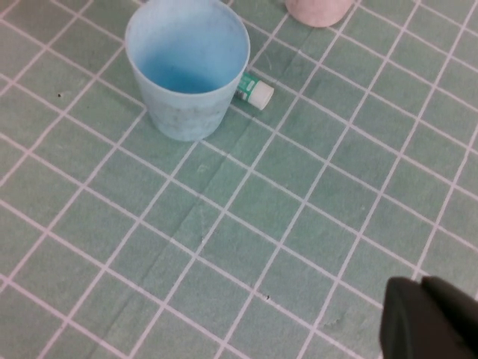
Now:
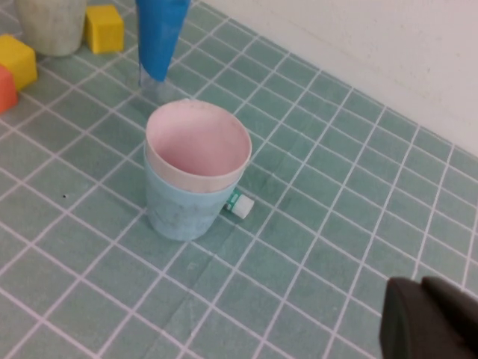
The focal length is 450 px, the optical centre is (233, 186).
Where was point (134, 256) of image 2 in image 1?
[138, 160]
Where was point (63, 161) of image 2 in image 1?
[55, 53]
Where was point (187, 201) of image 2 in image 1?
[184, 102]
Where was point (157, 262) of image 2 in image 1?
[165, 166]
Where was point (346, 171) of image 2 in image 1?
[391, 40]
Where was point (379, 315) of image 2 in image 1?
[414, 214]
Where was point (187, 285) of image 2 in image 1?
[198, 189]
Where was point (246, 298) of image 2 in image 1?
[263, 200]
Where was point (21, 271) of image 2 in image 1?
[21, 181]
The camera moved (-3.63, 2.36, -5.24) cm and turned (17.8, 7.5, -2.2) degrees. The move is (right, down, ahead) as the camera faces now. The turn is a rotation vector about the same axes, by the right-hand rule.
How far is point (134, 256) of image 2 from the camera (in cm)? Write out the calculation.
Same point in image 1: (138, 160)
Lens distortion: small
With the camera's turn undone = (138, 160) rotated by (-17.8, -7.5, 2.2) degrees = (68, 299)
Shift in x = 68 - 134 = -66 px
Pixels from centre = 68 - 233 = -165 px
Depth = (focal length × move right - pixels from centre × move ahead) / shift = (450 × (-3.63) - (-165) × (-5.24)) / (-66) = (-1633.5 - 864.6) / (-66) = -2498.1 / (-66) = 37.9 cm
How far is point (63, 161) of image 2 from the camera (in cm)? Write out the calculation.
Same point in image 1: (55, 53)
Lens distortion: small
With the camera's turn undone = (55, 53) rotated by (-17.8, -7.5, 2.2) degrees = (-5, 185)
Shift in x = -5 - 63 = -68 px
Pixels from centre = -5 - 233 = -238 px
Depth = (focal length × move right - pixels from centre × move ahead) / shift = (450 × (-3.63) - (-238) × (-5.24)) / (-68) = (-1633.5 - 1247.12) / (-68) = -2880.62 / (-68) = 42.4 cm
